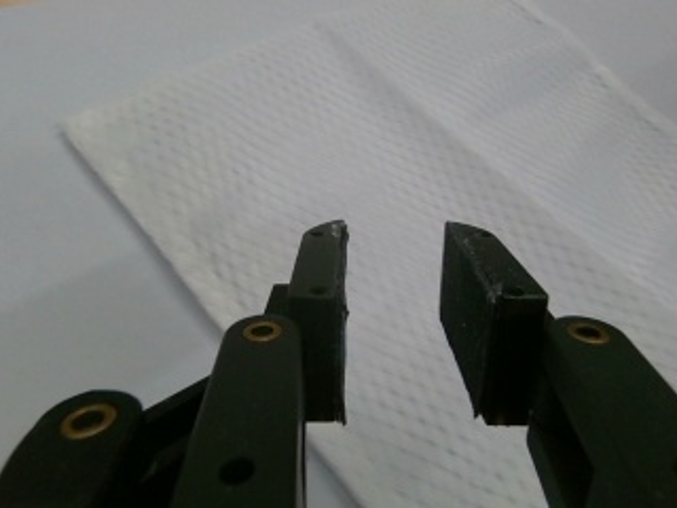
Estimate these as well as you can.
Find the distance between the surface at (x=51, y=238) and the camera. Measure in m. Roughly 0.167 m.
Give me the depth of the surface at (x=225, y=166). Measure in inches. Roughly 7.7 in.
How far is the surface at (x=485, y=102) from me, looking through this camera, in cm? Roughly 24.8 cm.
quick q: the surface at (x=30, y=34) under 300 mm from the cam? Yes.
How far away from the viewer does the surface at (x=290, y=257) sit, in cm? Roughly 18.3 cm.
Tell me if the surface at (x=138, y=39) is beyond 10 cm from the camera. Yes.
